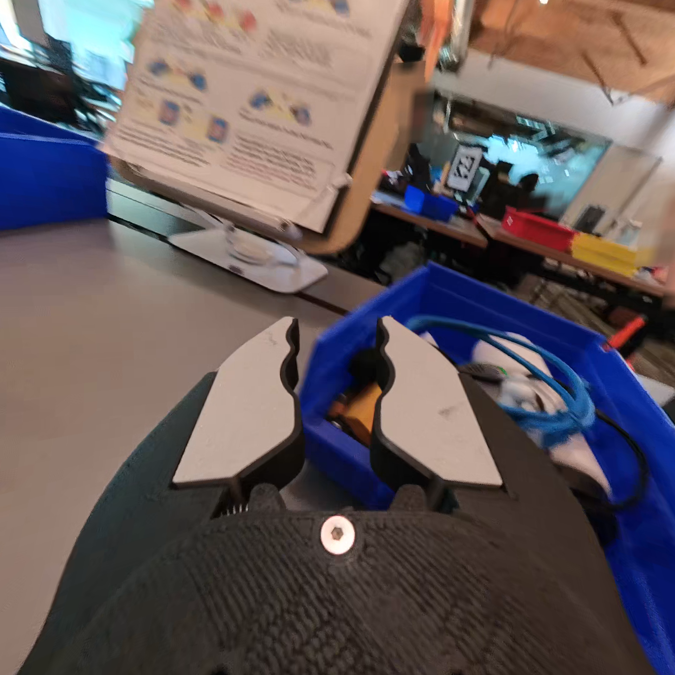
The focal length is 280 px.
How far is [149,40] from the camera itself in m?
0.338

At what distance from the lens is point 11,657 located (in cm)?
10.8

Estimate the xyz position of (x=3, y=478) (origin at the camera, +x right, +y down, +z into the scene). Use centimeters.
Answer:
(-17.8, 7.5, 15.1)

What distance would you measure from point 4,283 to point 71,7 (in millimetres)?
7076

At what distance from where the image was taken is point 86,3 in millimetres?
4155

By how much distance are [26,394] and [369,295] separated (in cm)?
41.7

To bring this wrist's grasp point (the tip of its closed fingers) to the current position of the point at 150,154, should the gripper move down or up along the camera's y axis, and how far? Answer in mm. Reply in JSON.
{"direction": "up", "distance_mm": 209}

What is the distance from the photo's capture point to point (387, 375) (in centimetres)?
9.6

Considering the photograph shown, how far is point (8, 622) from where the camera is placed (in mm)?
115

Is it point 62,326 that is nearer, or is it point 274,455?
point 274,455

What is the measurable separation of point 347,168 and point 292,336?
11.30 inches

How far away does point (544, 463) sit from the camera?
6.6 cm

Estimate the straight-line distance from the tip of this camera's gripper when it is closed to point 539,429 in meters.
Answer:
0.129

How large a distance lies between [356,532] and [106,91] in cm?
628.6

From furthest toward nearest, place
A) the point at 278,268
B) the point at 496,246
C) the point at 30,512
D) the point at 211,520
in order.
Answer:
the point at 496,246
the point at 278,268
the point at 30,512
the point at 211,520

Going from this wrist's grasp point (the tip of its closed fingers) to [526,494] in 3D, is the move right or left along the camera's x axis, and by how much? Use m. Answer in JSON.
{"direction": "right", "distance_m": 0.040}

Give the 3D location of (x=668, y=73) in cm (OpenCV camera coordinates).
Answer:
(491.8, -392.4, 421.2)

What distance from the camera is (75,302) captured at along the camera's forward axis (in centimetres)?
27.8

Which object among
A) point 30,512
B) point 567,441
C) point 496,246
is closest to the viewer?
point 30,512

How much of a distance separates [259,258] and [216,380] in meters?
0.411

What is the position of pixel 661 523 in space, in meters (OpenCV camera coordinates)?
(0.178, 0.102, 0.155)

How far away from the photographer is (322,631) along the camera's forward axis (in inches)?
1.57

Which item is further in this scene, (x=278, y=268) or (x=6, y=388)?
(x=278, y=268)

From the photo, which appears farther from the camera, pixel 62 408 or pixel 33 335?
pixel 33 335

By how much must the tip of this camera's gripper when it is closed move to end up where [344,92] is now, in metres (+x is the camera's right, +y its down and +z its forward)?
(0.007, -0.269, 0.176)

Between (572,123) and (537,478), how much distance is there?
24.467 feet

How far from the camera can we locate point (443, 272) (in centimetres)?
36.6
